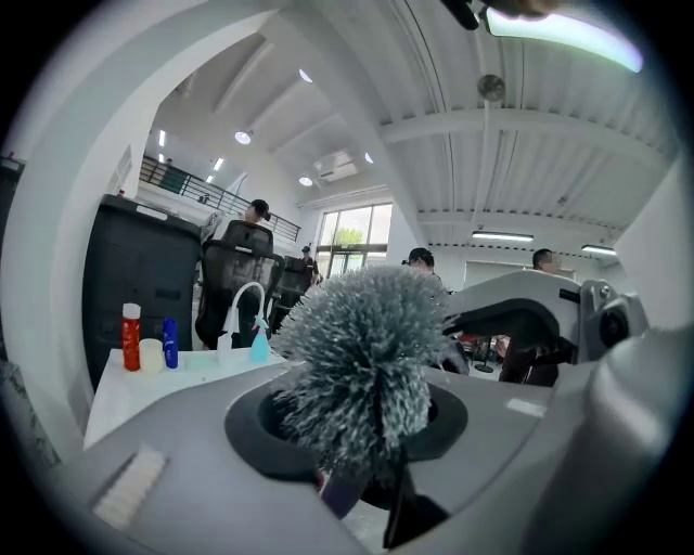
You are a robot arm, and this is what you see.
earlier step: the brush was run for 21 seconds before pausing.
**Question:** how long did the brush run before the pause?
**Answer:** 21 seconds

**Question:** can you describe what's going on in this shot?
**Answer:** it's a wide fisheye view of a bright white indoor space with a high ceiling, a railing up on an upper level and a few people in the background. up close there's a fluffy, bristly head over a dark ring on a grey surface. off to the left are some bottles on a white surface, with dark office chairs behind.

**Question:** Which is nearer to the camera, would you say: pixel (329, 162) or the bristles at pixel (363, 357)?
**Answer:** bristles at pixel (363, 357)

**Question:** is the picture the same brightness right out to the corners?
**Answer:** no, the room is well lit but the fisheye view goes black at the corners.

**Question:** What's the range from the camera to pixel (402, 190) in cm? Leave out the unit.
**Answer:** 209

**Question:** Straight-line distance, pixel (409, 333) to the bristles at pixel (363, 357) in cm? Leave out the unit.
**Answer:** 2

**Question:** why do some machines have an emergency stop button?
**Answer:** so anyone can shut the machine down fast if something goes wrong.

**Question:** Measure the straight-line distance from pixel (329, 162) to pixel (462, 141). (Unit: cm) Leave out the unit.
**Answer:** 437

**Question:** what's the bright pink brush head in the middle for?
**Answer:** it's grey, not pink, and its use isn't clear.

